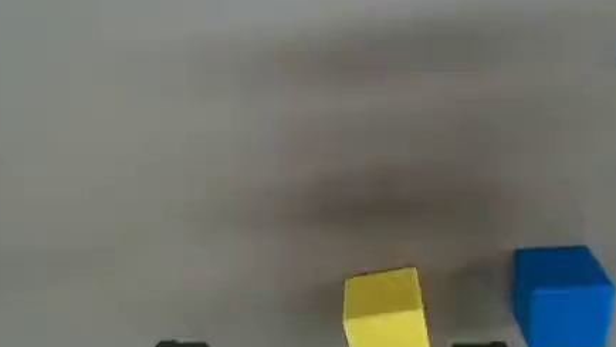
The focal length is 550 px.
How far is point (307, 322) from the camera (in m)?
0.393
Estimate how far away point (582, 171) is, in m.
0.348
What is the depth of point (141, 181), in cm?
34.8
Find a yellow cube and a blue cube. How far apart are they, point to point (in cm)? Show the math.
Yellow cube: at (388, 322), depth ≈ 33.0 cm
Blue cube: at (564, 296), depth ≈ 32.4 cm
Difference in the image plane ≈ 10.5 cm
Depth difference = 33.0 - 32.4 = 0.6 cm
Straight-line distance = √(difference in the image plane² + depth difference²) = √(10.5² + 0.6²) = 10.5 cm
